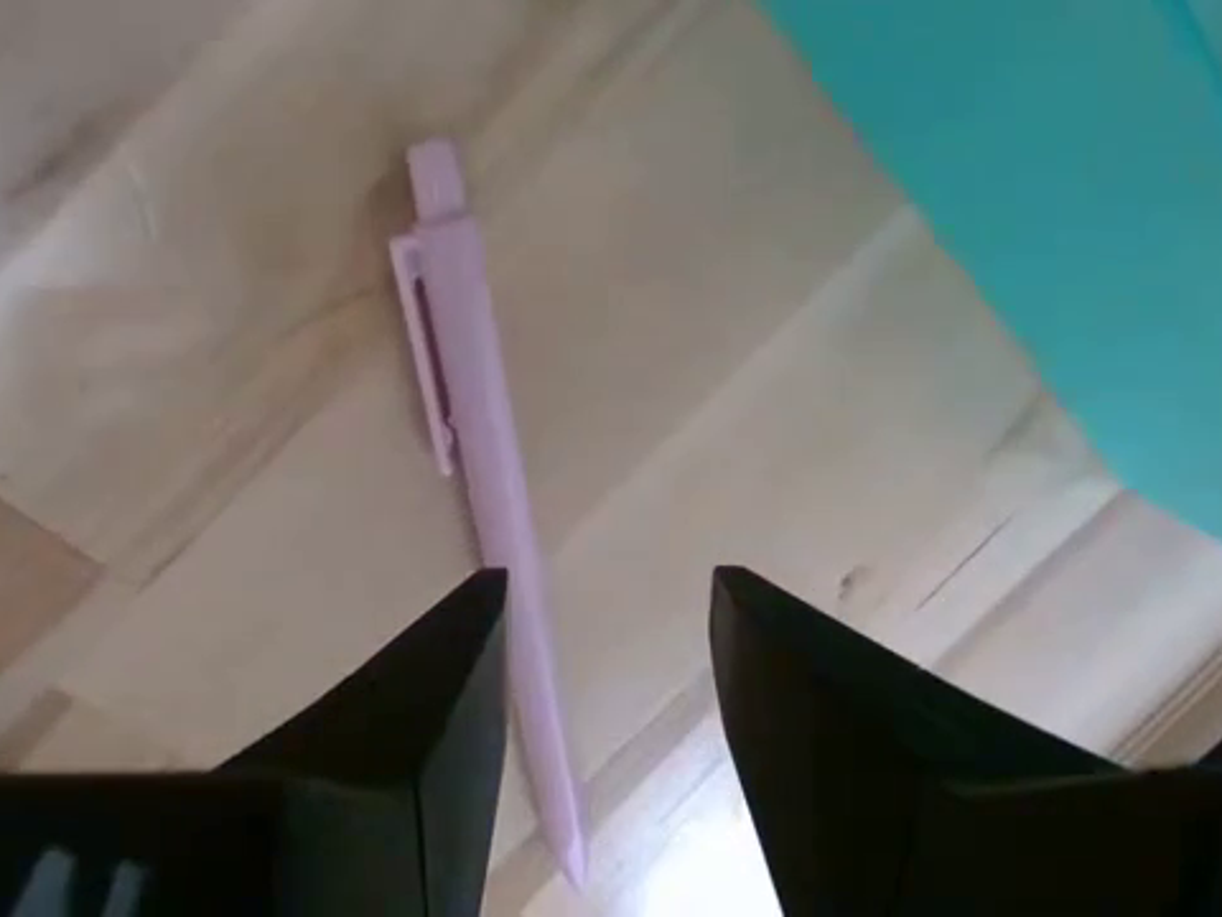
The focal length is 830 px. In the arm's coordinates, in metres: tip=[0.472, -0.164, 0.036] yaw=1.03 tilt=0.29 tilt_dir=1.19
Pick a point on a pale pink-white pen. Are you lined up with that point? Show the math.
Pale pink-white pen: pixel (482, 508)
Going straight down, the gripper lands at: (537, 494)
Error right in the image ≈ -0.010 m
Error up in the image ≈ -0.001 m
Image right, in the arm's axes = (cos(yaw), sin(yaw)) = (cos(1.03), sin(1.03)) = (0.515, 0.857)
Image up, in the arm's axes = (-sin(yaw), cos(yaw)) = (-0.857, 0.515)
Move = error right · image right + error up · image up = -0.010 · (0.515, 0.857) + (-0.001) · (-0.857, 0.515) = (-0.004, -0.009) m
Target = tip + move = (0.472, -0.164) + (-0.004, -0.009) = (0.468, -0.173) m
Length of the move = √((-0.004)² + (-0.009)²) = 0.010 m
Lined up (within 0.02 m)? 0.010 < 0.02, so yes
